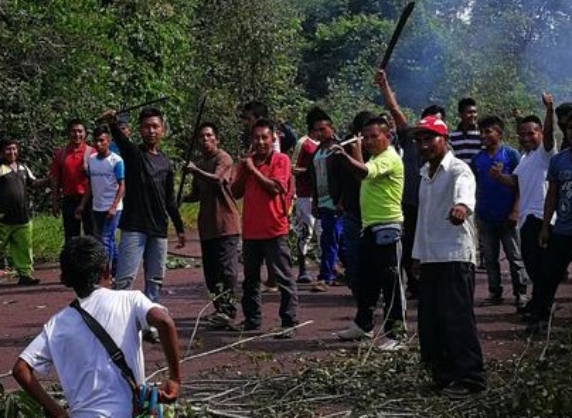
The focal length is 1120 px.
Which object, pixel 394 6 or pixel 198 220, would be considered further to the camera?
pixel 394 6

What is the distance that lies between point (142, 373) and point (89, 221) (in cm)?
792

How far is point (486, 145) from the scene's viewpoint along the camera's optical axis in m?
10.9

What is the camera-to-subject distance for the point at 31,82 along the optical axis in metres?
16.8

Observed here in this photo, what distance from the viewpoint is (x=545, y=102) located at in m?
10.7

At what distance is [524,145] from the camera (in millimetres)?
10644

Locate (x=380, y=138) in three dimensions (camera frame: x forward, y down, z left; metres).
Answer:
(8.91, -0.55, -0.73)

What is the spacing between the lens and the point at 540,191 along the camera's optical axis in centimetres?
1030

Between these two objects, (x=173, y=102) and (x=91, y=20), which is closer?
(x=91, y=20)

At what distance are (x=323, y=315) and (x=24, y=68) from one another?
804 centimetres

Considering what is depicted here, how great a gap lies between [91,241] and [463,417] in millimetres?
2951

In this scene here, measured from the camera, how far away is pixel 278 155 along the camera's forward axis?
382 inches

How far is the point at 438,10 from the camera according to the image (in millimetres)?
50356

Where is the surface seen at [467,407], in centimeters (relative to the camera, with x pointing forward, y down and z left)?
(696, 121, -111)

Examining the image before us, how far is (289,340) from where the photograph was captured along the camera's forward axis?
9.21 metres

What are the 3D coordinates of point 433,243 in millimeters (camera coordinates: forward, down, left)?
(7624, 228, -986)

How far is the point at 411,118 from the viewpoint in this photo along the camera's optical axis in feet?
119

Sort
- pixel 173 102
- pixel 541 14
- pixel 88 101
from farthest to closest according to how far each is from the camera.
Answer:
pixel 541 14 > pixel 173 102 > pixel 88 101

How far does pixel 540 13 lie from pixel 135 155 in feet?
148

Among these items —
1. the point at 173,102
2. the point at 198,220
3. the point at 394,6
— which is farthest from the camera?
the point at 394,6

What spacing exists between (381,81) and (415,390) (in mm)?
2281

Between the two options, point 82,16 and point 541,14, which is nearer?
point 82,16

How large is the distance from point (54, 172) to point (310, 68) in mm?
28357
